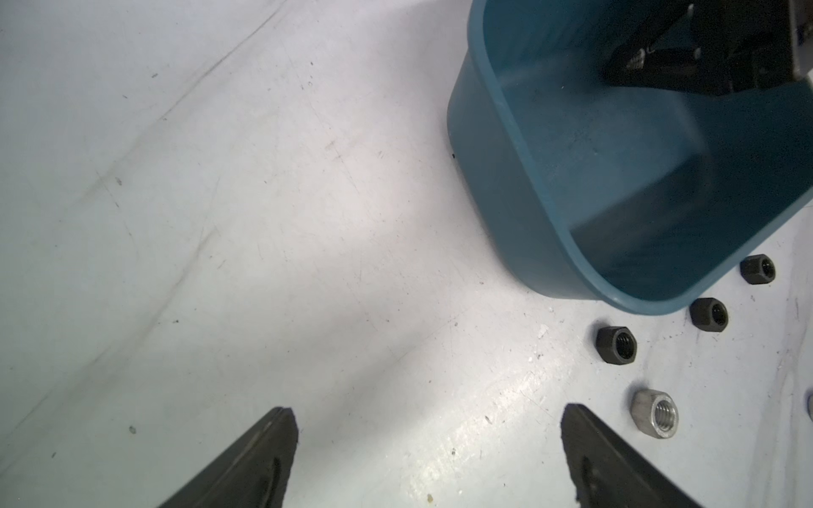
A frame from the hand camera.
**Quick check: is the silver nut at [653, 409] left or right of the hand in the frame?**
Right

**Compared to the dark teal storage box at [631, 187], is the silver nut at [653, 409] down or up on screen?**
Down

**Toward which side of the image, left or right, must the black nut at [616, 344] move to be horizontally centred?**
Left

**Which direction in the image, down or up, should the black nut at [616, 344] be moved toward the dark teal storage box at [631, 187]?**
Up

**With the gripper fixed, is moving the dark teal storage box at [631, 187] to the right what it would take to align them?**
No

